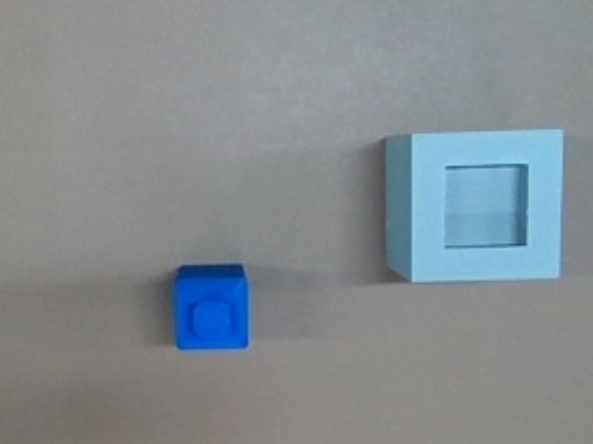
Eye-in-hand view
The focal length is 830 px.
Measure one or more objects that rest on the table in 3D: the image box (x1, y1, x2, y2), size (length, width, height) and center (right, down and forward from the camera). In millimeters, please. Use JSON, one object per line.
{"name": "light blue square block", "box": [384, 129, 565, 282], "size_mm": [98, 89, 79], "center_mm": [107, -12, 558]}
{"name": "blue cube", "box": [175, 263, 250, 349], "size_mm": [46, 45, 74], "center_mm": [-57, 53, 550]}

